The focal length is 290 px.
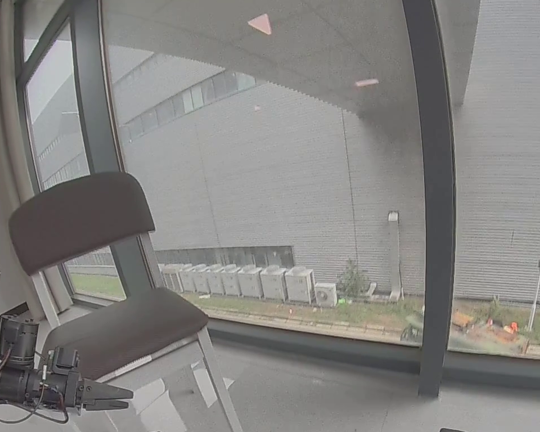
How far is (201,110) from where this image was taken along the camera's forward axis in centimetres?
109.4

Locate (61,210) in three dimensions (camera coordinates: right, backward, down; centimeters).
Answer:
(-55.7, -70.9, -4.0)

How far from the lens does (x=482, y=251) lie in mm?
649

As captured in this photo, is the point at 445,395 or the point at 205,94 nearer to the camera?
the point at 445,395

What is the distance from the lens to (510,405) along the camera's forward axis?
0.530m

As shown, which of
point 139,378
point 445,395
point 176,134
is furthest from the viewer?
point 176,134

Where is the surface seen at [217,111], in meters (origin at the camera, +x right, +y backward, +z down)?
(-0.187, -1.053, -0.374)

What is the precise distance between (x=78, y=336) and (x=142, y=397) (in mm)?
493

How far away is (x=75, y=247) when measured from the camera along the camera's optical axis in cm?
71.7

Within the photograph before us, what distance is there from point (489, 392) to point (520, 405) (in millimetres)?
99

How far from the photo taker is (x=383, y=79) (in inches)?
28.64

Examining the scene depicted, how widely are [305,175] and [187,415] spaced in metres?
0.860

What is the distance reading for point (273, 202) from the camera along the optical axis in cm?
99.9

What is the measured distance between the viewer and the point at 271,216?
101.3 cm

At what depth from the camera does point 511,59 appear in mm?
535

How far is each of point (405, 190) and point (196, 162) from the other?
2.545 feet

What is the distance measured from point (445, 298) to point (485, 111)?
1.518ft

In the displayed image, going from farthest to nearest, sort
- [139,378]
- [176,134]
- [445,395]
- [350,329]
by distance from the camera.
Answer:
[176,134] > [350,329] > [445,395] > [139,378]

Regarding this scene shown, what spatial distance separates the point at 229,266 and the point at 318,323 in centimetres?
42.9

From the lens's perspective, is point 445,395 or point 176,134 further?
point 176,134

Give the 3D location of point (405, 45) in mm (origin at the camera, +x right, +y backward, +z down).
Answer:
(327, -678, -451)

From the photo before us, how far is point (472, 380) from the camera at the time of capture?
0.648 meters

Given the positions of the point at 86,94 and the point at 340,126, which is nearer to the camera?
the point at 340,126
